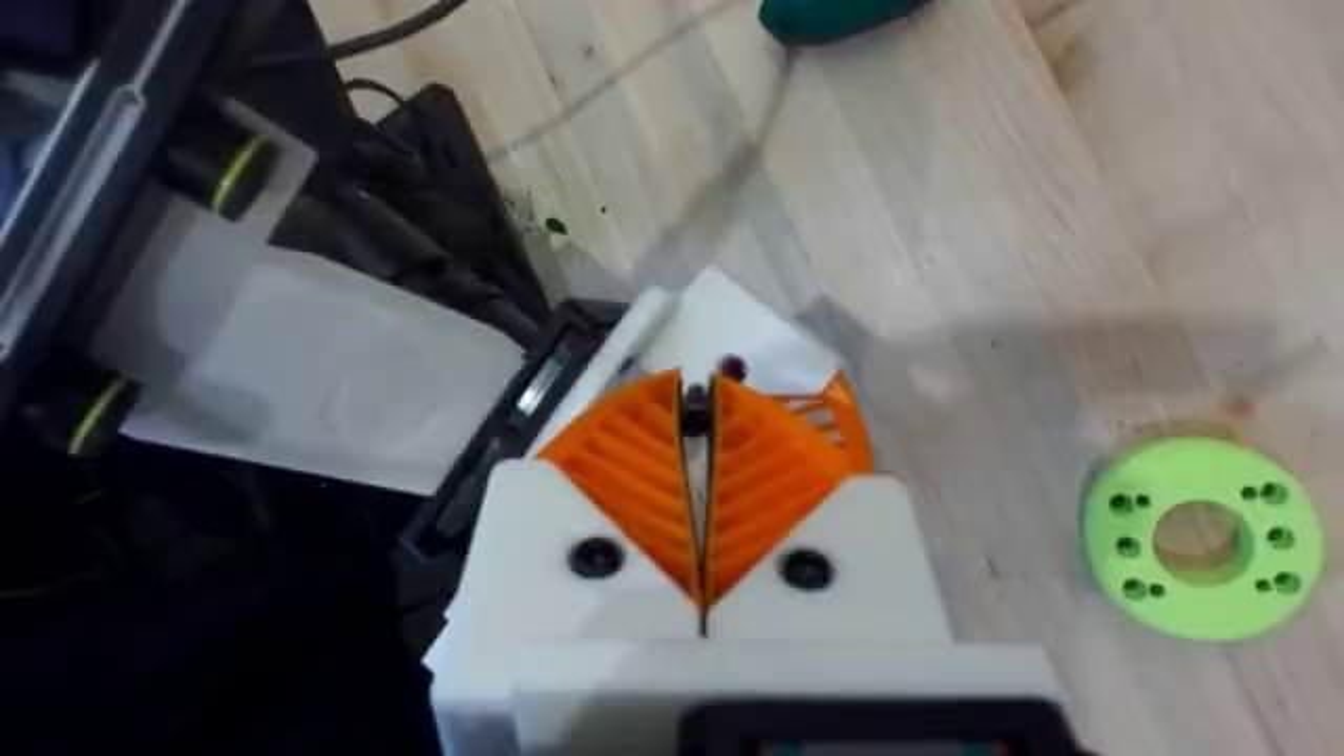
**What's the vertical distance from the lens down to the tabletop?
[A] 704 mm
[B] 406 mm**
B

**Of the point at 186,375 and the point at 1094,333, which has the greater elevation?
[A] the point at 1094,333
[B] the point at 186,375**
B

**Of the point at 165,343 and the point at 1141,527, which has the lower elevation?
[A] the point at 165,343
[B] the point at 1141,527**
B

